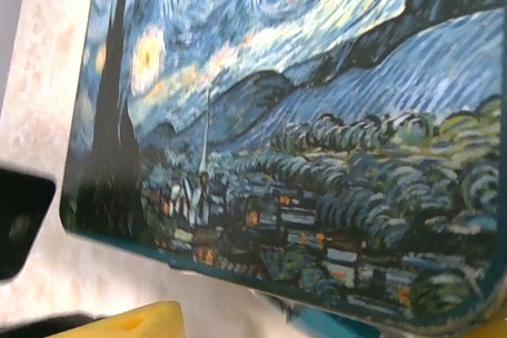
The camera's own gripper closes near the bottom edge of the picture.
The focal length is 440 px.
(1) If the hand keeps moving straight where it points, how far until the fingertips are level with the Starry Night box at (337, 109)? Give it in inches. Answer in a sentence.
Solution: The forward offset of the Starry Night box from the gripper's fingertips along the tool axis is 0.4 inches.
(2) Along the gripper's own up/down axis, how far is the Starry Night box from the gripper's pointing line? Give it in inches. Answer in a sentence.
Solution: In the tool frame, the up-or-down offset from the tool line to the Starry Night box is 1.8 inches up.
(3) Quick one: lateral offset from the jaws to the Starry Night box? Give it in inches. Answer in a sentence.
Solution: The side offset from the fingertips to the Starry Night box works out to 0.3 inches right.
